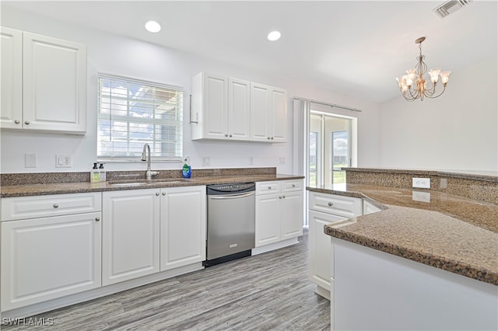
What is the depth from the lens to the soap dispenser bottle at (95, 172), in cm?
254.5
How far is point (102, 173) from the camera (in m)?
2.58
